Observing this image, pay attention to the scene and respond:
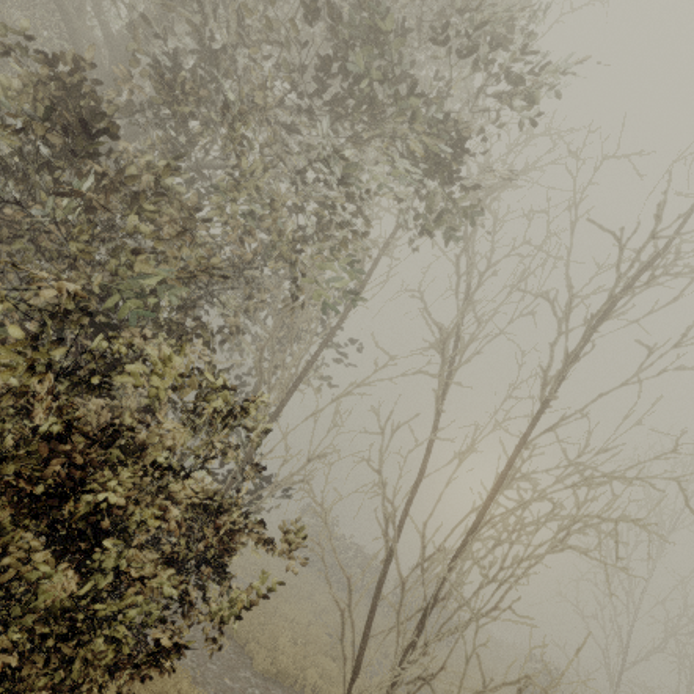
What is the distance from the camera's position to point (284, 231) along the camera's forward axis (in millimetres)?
5946

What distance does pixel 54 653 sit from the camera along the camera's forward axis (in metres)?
2.66

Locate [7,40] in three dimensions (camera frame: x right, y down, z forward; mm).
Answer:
(-6148, -5541, 9162)

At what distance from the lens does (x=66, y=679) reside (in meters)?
2.98

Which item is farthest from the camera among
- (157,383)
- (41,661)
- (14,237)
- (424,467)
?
(424,467)

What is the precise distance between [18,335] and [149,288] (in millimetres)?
3827

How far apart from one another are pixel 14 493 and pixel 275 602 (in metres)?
16.2

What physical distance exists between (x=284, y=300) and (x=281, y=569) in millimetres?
21319

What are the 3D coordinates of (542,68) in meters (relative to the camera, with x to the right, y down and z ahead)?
(2.48, -3.53, 6.41)

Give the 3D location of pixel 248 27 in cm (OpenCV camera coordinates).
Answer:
(-127, -412, 654)

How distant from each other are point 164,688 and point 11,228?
696 cm

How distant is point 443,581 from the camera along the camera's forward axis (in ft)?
20.4

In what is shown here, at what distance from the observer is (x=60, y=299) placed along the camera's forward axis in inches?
182

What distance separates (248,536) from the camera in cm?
422

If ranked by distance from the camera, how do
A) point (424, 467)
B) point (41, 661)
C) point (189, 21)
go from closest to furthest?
point (41, 661) < point (189, 21) < point (424, 467)

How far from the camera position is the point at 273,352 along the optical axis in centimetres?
868

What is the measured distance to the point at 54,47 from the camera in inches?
403

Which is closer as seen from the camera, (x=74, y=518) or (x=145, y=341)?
(x=74, y=518)

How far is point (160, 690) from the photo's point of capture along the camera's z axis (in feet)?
25.1

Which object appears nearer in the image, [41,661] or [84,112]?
[41,661]

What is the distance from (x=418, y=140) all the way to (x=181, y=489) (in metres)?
4.94

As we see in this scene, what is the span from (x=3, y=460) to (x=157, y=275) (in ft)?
9.55
